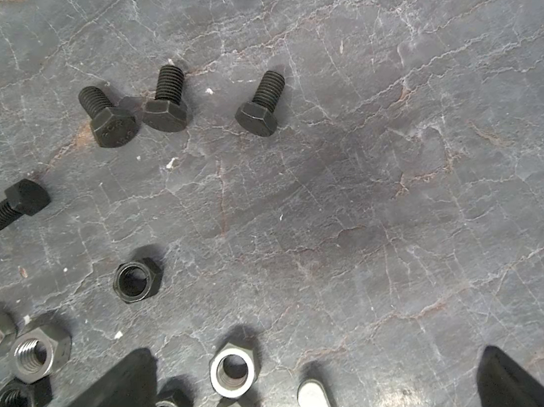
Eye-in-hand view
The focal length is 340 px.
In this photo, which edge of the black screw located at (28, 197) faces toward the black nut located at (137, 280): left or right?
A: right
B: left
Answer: A: right
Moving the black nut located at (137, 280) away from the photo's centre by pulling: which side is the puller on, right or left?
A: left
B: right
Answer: A: left
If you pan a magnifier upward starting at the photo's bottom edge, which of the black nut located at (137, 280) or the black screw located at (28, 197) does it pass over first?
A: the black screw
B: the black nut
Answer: B: the black nut
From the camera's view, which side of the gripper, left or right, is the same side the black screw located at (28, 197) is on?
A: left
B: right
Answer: A: left
